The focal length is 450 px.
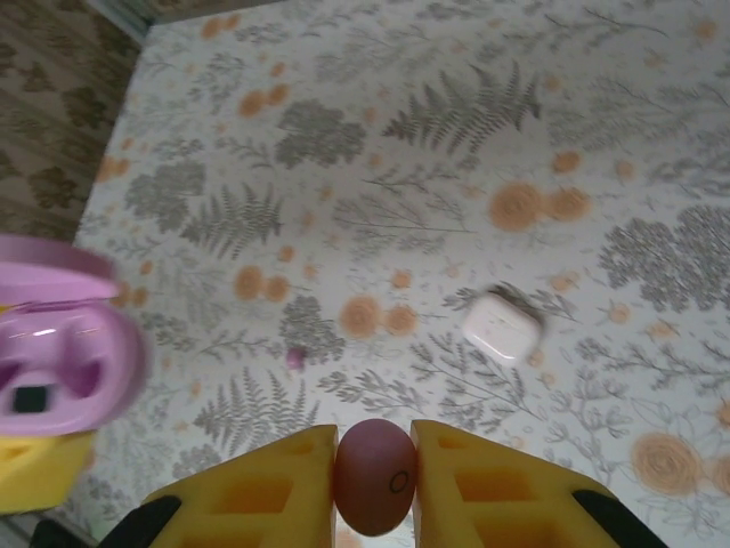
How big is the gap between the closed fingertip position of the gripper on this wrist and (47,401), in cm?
10.2

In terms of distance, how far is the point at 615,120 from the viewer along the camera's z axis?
0.370 metres

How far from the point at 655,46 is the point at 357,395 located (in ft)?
1.299

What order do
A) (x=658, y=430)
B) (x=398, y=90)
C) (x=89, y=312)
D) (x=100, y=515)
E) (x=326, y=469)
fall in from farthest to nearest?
(x=100, y=515) > (x=398, y=90) > (x=658, y=430) > (x=89, y=312) > (x=326, y=469)

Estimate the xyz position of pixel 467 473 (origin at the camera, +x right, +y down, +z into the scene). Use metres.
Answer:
(0.016, 0.032, 0.070)

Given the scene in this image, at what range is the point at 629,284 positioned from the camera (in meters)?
0.336

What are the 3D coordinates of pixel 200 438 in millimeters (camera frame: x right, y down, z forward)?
(-180, 177, 474)

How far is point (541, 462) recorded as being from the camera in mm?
72

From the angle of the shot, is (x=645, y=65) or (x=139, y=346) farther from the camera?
(x=645, y=65)

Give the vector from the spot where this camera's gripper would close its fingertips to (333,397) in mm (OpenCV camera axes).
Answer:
(-34, 81, 325)

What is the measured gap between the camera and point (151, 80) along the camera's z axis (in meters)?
0.683

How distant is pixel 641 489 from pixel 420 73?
416 mm

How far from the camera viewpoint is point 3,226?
647mm

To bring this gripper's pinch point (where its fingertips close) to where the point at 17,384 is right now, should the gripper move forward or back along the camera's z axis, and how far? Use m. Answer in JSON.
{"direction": "forward", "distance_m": 0.038}

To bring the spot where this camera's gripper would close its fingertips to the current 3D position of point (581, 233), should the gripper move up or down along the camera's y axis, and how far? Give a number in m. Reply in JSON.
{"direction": "up", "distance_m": 0.068}

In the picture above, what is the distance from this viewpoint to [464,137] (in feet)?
1.400

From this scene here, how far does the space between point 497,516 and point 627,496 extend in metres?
0.319

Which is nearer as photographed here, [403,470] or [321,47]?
[403,470]

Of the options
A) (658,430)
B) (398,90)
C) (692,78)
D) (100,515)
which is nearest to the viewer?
(658,430)

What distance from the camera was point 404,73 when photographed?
0.476 meters

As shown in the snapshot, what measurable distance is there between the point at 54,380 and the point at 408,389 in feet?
0.973

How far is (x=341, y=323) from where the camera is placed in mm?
434

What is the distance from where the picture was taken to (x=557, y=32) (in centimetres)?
41.3

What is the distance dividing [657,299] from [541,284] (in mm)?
82

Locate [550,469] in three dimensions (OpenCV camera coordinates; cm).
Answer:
(2.8, 3.1, 6.9)

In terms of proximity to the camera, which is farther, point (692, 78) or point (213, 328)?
point (213, 328)

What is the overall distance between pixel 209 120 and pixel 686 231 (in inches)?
21.82
